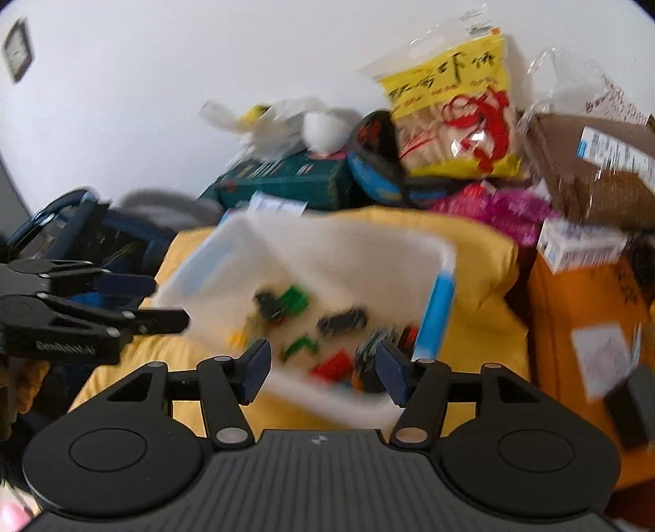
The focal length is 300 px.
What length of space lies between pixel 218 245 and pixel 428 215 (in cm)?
29.4

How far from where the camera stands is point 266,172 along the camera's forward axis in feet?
1.918

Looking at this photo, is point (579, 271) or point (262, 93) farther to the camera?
point (262, 93)

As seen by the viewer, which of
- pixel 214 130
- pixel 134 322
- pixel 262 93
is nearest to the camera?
pixel 134 322

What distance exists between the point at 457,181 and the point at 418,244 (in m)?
0.228

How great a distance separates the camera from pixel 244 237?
0.389m

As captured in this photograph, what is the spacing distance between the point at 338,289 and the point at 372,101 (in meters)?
0.423

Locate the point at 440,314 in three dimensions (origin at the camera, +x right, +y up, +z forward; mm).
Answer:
(86, -29, 215)

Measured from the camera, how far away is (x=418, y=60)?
43.4 centimetres

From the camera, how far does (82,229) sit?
1.845 feet

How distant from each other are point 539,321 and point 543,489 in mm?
371

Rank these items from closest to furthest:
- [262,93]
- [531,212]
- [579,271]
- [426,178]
[579,271] < [531,212] < [426,178] < [262,93]

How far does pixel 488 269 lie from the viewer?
1.043ft

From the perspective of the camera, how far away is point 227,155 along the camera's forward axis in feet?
2.556

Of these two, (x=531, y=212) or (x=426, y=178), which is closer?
(x=531, y=212)

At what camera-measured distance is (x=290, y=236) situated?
1.227 feet

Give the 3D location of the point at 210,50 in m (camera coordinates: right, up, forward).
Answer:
(-0.273, 0.532, 0.542)

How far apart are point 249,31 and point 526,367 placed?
0.780 metres

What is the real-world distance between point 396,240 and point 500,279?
13.8cm

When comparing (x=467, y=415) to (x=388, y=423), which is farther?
(x=467, y=415)

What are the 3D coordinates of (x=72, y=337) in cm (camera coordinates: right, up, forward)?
(-13.0, -3.2, 11.5)

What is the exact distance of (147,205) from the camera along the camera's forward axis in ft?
3.384

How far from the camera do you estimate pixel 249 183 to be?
22.48 inches
